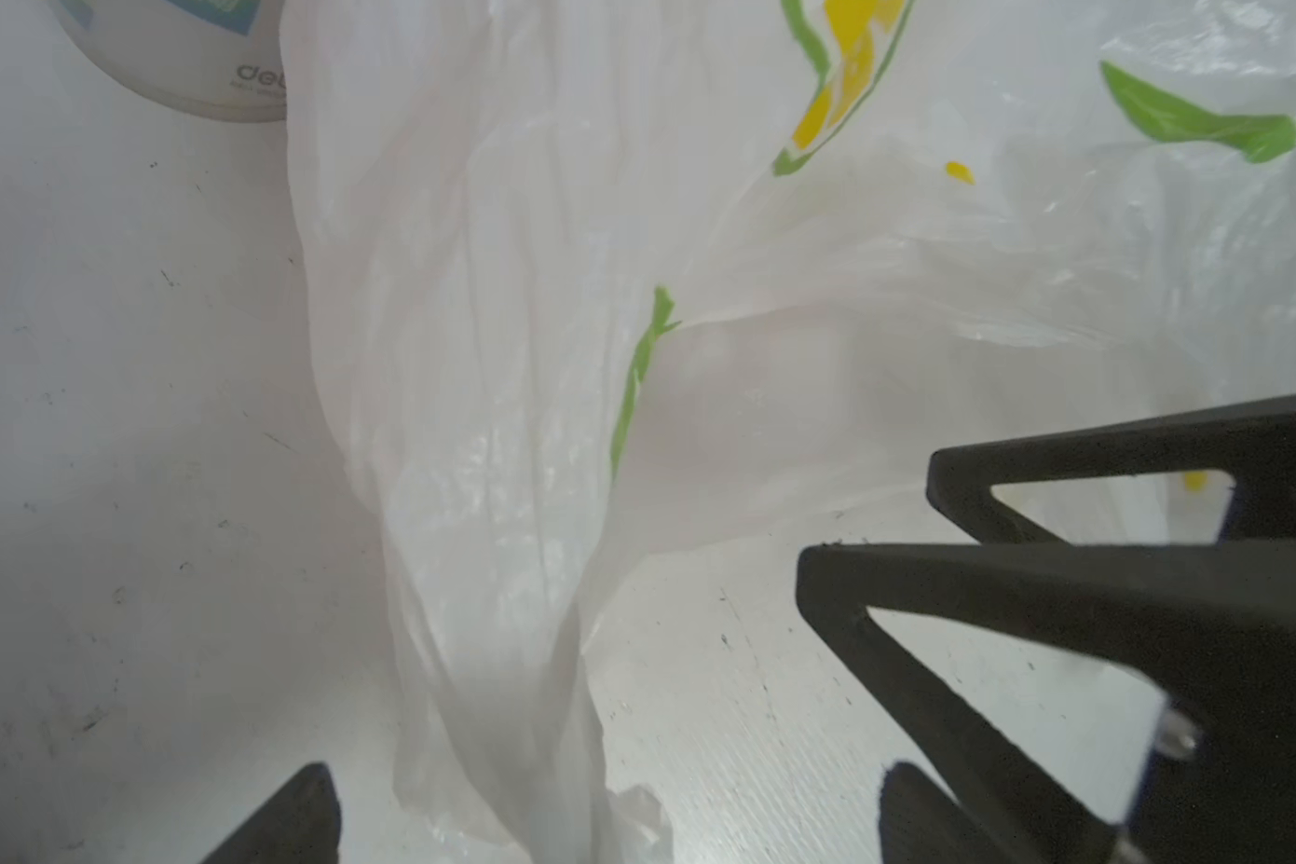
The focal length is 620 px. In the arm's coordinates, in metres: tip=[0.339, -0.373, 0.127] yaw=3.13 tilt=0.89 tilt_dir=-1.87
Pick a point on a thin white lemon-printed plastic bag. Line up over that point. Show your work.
Thin white lemon-printed plastic bag: at (849, 0)
Spot straight below the gripper: (463, 740)
Gap right in the image ~ 0.037 m
Gap up in the image ~ 0.119 m
Image right, in the arm's axes = (cos(yaw), sin(yaw)) = (cos(3.13), sin(3.13)) = (-1.000, 0.012)
Image up, in the arm's axes = (-sin(yaw), cos(yaw)) = (-0.012, -1.000)
Move = gap right * image right + gap up * image up = 0.037 * (-1.000, 0.012) + 0.119 * (-0.012, -1.000) = (-0.038, -0.119) m
New position = tip + move = (0.339, -0.373) + (-0.038, -0.119) = (0.301, -0.492) m
Distance to move = sqrt((-0.038)**2 + (-0.119)**2) = 0.125 m
Lined up to begin with (within 0.02 m)? 0.125 >= 0.02, so no
